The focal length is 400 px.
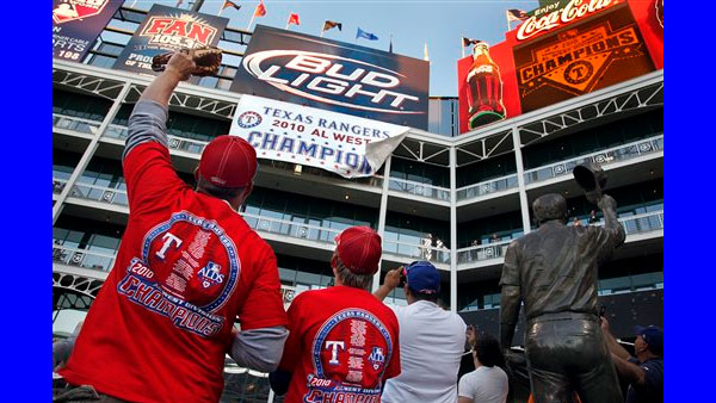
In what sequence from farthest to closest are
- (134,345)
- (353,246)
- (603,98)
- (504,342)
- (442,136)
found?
(442,136)
(603,98)
(504,342)
(353,246)
(134,345)

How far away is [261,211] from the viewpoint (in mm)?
21016

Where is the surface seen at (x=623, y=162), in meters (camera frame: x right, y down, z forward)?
(11.70, -1.71, 17.55)

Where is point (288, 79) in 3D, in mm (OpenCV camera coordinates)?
(-4036, -7071, 23016)

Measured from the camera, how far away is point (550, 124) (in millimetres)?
20844

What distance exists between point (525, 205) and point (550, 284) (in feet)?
54.7

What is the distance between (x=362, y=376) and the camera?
1939 mm

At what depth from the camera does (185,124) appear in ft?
74.1

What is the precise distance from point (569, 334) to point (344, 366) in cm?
168

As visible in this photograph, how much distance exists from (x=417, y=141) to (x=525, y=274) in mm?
19647

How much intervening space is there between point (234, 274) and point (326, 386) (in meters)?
0.77

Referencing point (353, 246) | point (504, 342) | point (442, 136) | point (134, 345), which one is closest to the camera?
point (134, 345)

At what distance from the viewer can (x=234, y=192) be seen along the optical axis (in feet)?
5.81

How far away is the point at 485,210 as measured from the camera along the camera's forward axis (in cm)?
2134

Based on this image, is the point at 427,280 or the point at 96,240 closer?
the point at 427,280

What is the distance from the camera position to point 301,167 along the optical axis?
20.3 m

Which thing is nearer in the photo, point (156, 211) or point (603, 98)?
point (156, 211)

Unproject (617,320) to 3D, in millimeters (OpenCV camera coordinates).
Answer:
(8868, 4057, 13602)

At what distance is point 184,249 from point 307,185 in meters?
19.5

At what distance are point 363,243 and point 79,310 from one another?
19.9 meters

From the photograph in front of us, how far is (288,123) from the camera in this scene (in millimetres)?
18844

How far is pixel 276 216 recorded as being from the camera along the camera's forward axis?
68.9 feet
